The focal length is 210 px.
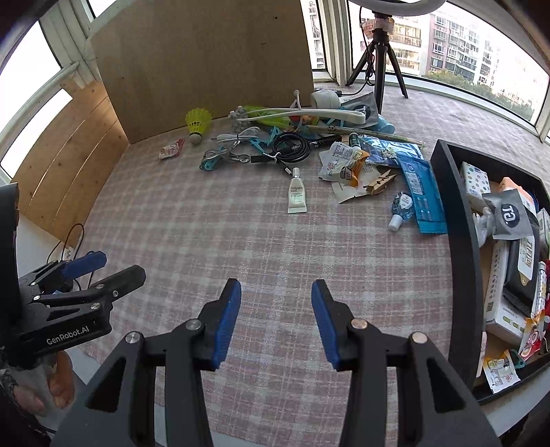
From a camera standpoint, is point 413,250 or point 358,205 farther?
point 358,205

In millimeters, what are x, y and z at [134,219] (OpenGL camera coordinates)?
(-262, 18, -332)

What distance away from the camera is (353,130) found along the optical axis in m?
0.295

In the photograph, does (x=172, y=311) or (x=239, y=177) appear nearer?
(x=172, y=311)

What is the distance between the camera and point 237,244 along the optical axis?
0.867ft

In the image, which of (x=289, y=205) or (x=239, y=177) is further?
(x=239, y=177)

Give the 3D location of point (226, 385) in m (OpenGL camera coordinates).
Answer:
(-0.054, -0.172, -0.182)

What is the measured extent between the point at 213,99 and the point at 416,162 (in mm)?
421

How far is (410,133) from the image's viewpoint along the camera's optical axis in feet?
0.994

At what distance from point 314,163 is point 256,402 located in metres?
0.323

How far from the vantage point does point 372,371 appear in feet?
0.164

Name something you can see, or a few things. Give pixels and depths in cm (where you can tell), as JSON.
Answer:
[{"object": "cream tube", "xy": [297, 196], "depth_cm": 27.5}, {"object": "black container", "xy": [461, 220]}]

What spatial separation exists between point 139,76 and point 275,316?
0.594m

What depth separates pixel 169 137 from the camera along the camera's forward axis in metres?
0.449

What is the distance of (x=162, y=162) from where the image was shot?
0.398 metres

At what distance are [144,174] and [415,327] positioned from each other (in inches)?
21.46

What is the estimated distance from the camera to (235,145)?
1.005ft

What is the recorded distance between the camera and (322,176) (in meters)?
0.281
